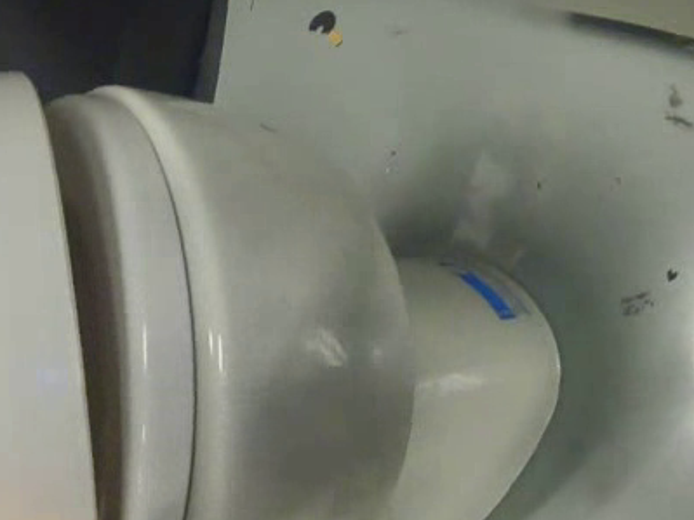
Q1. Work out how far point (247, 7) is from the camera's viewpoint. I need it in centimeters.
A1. 94.7cm

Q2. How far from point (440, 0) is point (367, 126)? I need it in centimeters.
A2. 21.9cm

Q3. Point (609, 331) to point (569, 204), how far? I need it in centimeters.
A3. 13.6cm

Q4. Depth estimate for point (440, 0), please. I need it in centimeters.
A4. 64.7cm

